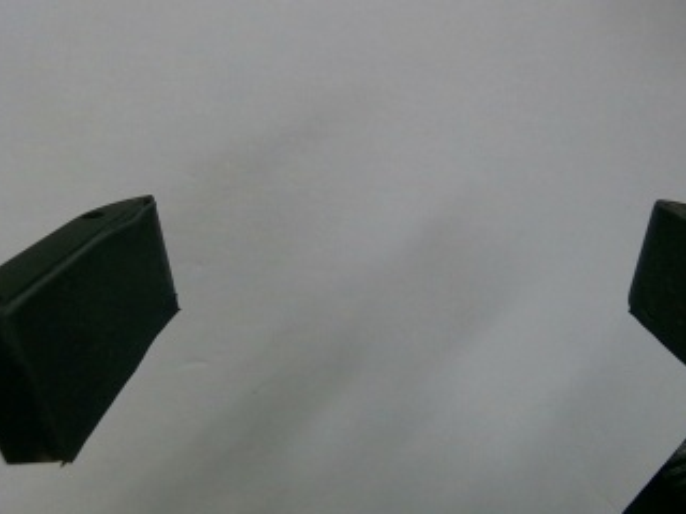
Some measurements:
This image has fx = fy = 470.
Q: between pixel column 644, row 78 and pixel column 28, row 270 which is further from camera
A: pixel column 644, row 78
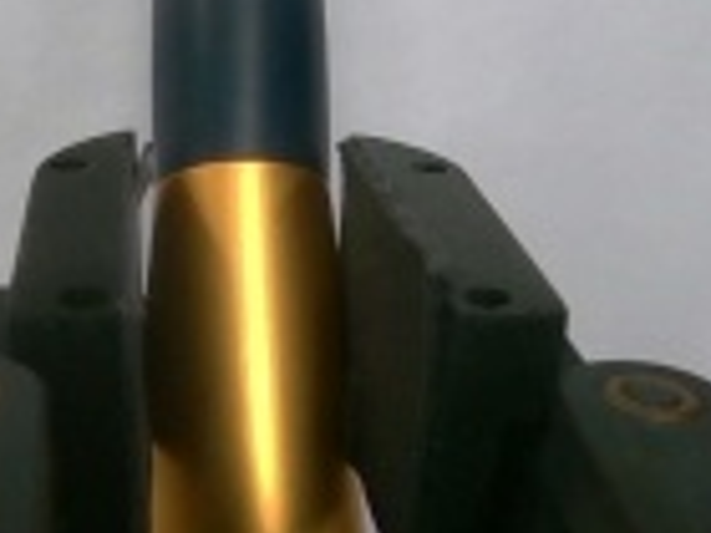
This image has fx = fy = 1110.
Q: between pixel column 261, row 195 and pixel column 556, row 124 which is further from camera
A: pixel column 556, row 124
